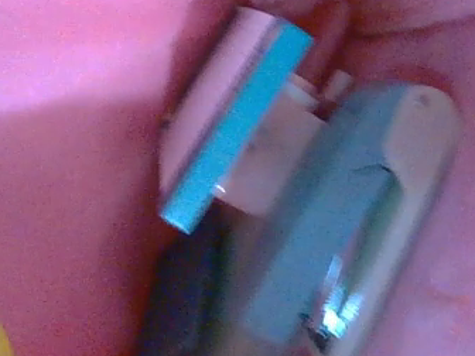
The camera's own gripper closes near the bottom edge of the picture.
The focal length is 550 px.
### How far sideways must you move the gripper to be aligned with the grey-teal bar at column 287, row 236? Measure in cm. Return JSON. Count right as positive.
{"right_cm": 1.4}

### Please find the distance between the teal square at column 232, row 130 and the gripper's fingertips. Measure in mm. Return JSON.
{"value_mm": 91}

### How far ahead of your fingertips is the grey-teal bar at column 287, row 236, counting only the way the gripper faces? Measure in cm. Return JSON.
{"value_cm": 10.7}

